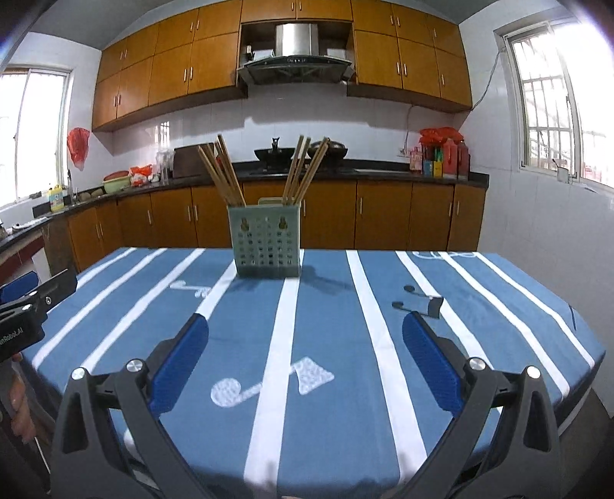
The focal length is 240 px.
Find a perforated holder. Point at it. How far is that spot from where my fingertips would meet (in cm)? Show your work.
Where the fingertips would meet: at (307, 315), depth ≈ 12.9 cm
Perforated holder: at (265, 231), depth ≈ 41.7 cm
Forward = object depth - fingertip depth = 41.7 - 12.9 = 28.8 cm
Right of the fingertips ≈ -7.3 cm
Down from the fingertips ≈ -7.1 cm
Straight-line distance = sqrt(forward^2 + right^2 + down^2) = sqrt(28.8^2 + (-7.3)^2 + (-7.1)^2) = 30.5 cm
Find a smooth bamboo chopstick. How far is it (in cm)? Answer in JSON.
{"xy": [297, 151], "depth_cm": 33.1}
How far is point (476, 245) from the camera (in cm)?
166.7
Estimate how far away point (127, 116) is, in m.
1.434
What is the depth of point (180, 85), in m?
1.336
